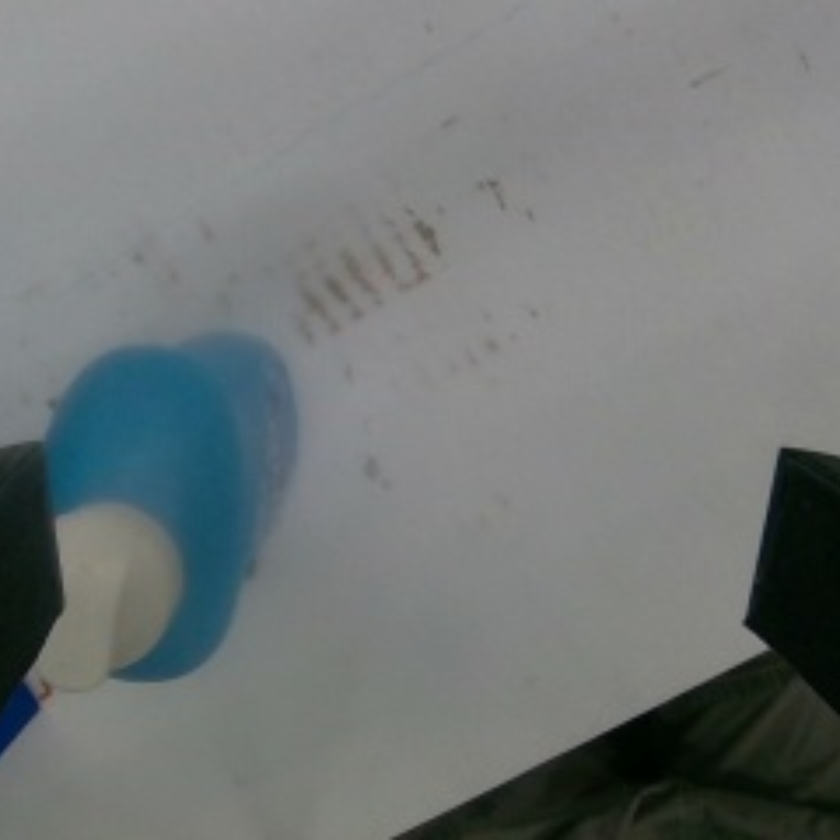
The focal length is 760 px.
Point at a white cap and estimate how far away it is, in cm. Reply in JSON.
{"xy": [117, 551], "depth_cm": 15.2}
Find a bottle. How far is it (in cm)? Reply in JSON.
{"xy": [173, 421], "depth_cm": 17.8}
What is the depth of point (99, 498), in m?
0.164
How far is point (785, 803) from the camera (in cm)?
45.7
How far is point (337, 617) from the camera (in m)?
0.351
